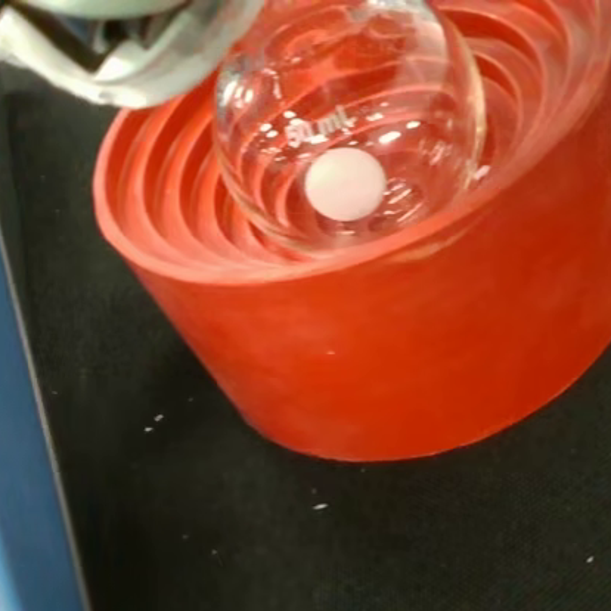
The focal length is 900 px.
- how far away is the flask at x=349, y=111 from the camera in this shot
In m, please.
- 0.147 meters
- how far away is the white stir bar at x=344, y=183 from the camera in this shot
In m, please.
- 0.146 meters
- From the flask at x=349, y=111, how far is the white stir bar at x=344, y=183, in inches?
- 0.5 inches
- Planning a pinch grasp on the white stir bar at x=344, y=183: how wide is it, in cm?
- 1.3 centimeters
